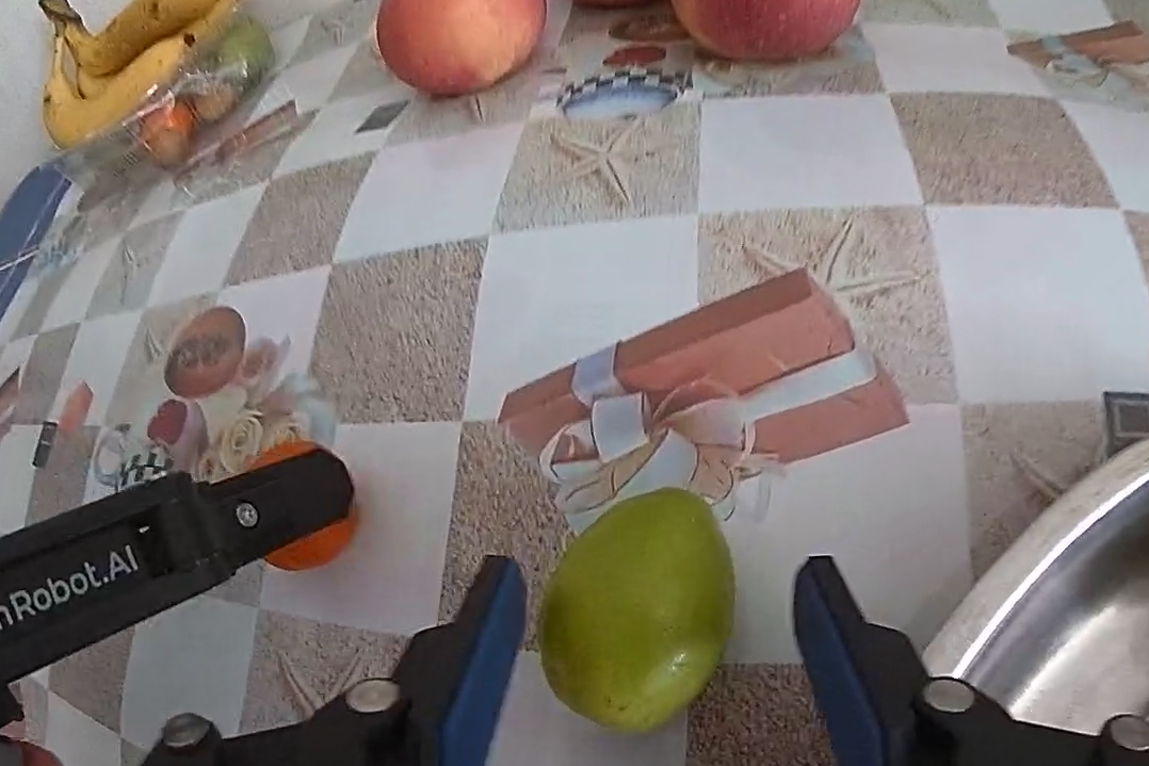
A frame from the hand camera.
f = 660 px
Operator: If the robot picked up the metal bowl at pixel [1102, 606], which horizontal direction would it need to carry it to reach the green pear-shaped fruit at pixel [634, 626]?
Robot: left
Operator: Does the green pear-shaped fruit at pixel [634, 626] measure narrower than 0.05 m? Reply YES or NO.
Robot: YES
